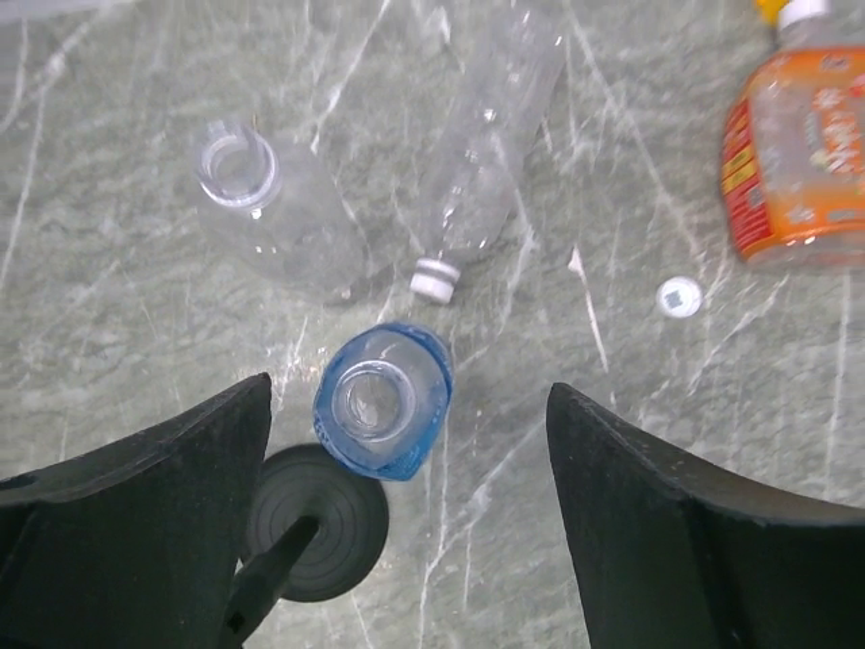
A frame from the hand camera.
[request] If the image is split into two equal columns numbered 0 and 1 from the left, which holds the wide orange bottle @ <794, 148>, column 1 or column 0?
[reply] Column 1.
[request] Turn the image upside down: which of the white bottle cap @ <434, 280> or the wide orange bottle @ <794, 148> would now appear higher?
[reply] The white bottle cap.
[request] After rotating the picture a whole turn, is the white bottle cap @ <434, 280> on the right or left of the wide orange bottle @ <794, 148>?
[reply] Left.
